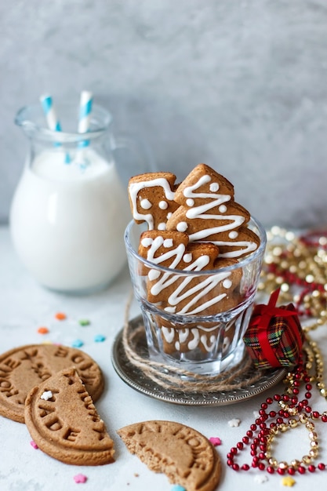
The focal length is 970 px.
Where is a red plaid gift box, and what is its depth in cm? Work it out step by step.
Pixel: (274, 335)
Edges: (274, 292), (274, 367)
Size in pixels = 367 - 292 = 75 px
True size ~ 5.0 cm
Distance from the camera = focal length * true size / size in pixels = 970 * 5.0 / 75 = 64.7 cm
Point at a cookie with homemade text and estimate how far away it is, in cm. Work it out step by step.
Pixel: (67, 421)
Edges: (41, 383), (98, 464)
Size in pixels = sqrt((98 - 41)**2 + (464 - 383)**2) = 99 px
True size ~ 6.2 cm
Distance from the camera = focal length * true size / size in pixels = 970 * 6.2 / 99 = 60.7 cm
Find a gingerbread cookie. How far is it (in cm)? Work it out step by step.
Pixel: (187, 289)
Edges: (172, 232), (206, 351)
Size in pixels = sqrt((206 - 172)**2 + (351 - 232)**2) = 124 px
True size ~ 7.9 cm
Distance from the camera = focal length * true size / size in pixels = 970 * 7.9 / 124 = 61.8 cm
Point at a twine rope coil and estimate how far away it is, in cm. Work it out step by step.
Pixel: (179, 373)
Edges: (122, 343), (248, 386)
Size in pixels = sqrt((248 - 122)**2 + (386 - 343)**2) = 133 px
True size ~ 8.9 cm
Distance from the camera = focal length * true size / size in pixels = 970 * 8.9 / 133 = 64.9 cm
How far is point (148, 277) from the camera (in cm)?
61.8
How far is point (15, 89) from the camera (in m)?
0.792
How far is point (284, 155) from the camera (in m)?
0.819
